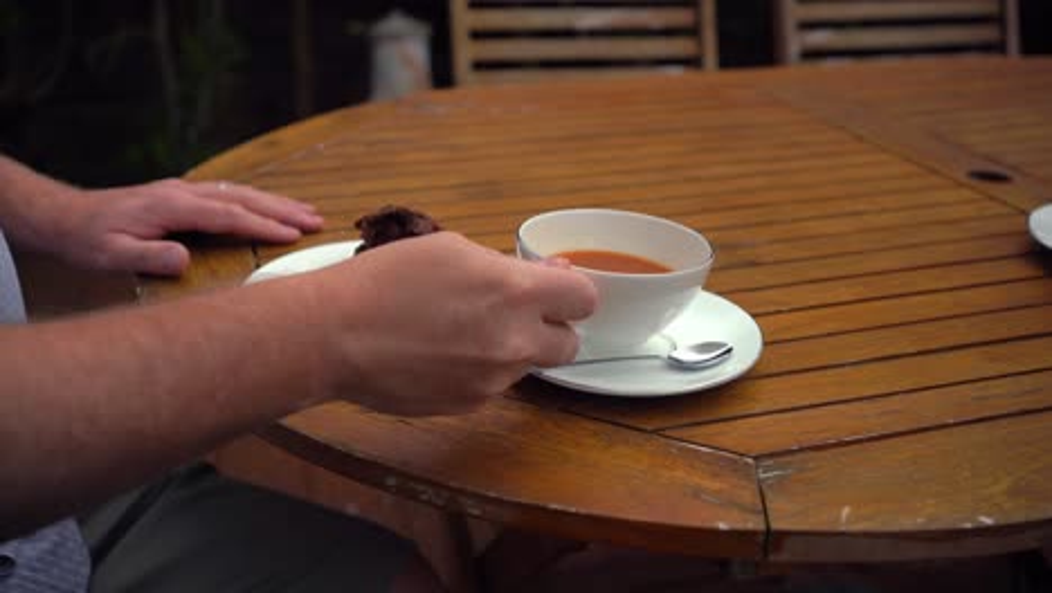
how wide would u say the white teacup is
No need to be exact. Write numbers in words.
ten centimetres
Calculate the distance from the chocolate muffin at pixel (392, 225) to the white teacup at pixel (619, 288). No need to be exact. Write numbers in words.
sixteen centimetres
